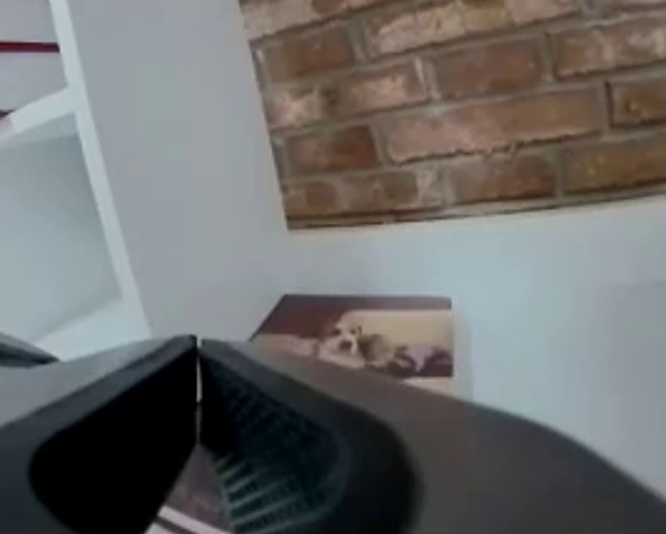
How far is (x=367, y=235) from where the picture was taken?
39.8 cm

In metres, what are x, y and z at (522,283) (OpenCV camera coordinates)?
(0.182, 0.021, 0.377)

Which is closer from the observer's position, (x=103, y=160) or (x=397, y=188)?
(x=103, y=160)

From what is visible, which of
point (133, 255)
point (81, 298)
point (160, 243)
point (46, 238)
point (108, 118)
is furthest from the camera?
point (81, 298)

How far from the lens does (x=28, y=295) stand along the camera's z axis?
1.152 ft

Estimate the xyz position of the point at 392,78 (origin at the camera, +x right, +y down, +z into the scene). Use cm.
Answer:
(7.4, -19.8, 38.7)

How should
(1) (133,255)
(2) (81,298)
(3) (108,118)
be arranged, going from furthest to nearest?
1. (2) (81,298)
2. (1) (133,255)
3. (3) (108,118)

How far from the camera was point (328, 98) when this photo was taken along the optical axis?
41.3 cm

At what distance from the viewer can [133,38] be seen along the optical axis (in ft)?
0.578

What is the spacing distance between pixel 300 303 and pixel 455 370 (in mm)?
149

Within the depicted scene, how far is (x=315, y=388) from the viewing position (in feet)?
0.308

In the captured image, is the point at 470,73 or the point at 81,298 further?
the point at 81,298

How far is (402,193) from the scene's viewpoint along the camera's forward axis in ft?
1.458

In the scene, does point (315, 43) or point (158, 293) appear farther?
point (315, 43)

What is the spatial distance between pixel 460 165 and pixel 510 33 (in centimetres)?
14.6

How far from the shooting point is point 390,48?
0.372m

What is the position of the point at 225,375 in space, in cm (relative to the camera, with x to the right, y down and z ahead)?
(-2.8, 3.1, 10.3)

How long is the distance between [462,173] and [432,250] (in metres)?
0.100

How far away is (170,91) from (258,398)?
20.9cm

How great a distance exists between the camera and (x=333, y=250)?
0.414m

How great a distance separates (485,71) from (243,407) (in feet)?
1.300

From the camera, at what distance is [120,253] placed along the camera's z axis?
0.188 m

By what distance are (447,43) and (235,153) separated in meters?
0.253
